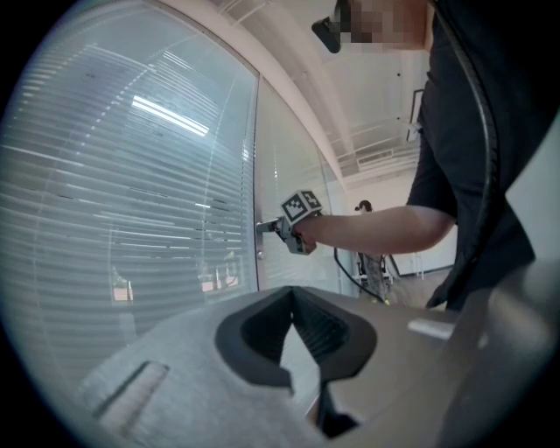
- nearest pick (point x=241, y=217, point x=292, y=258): point x=241, y=217
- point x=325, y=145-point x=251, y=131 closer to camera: point x=251, y=131
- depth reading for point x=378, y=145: 101 inches
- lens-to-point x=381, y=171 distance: 101 inches
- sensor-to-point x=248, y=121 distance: 20 inches
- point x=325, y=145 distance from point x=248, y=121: 81 inches
